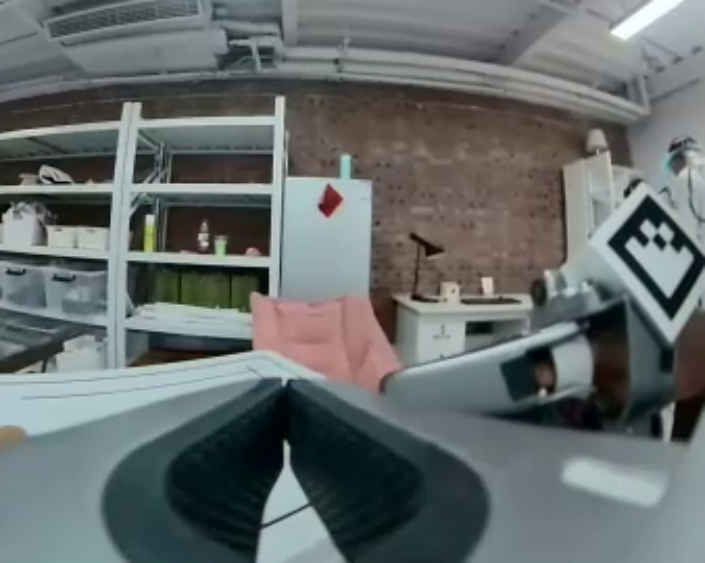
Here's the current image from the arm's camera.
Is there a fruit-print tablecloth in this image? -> no
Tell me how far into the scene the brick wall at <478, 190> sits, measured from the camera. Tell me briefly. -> The brick wall at <478, 190> lies at roughly 2.71 meters from the camera.
